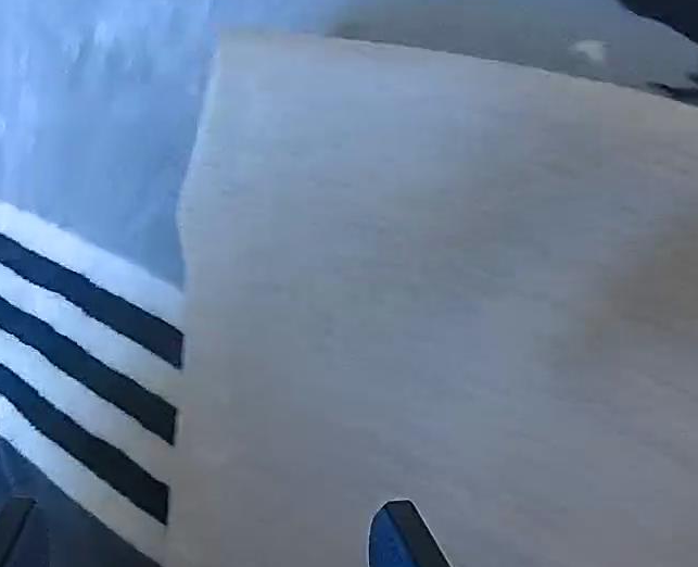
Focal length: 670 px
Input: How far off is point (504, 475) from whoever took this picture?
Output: Relative to the camera, point (504, 475) sits at a depth of 6.8 inches.
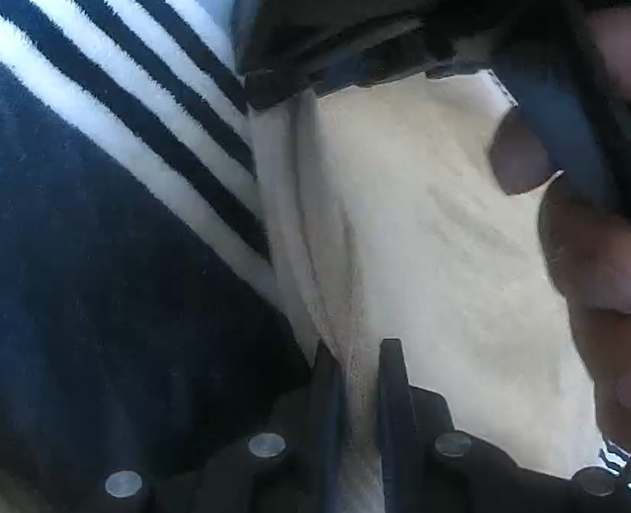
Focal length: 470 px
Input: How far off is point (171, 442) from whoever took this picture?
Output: Relative to the camera, point (171, 442) sits at a depth of 5.0 inches.
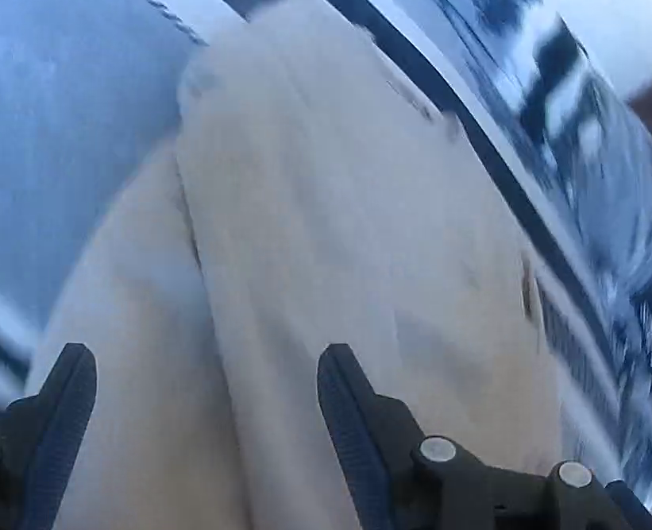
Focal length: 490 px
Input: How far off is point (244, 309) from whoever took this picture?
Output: Relative to the camera, point (244, 309) sits at a depth of 9.9 inches.
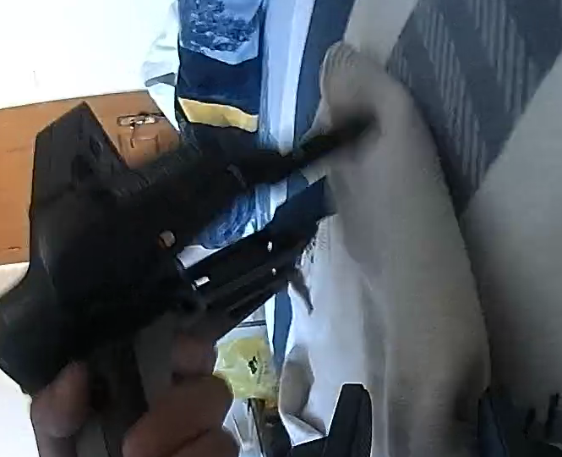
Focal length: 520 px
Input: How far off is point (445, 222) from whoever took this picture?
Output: Relative to the camera, point (445, 222) sits at a depth of 6.0 inches.
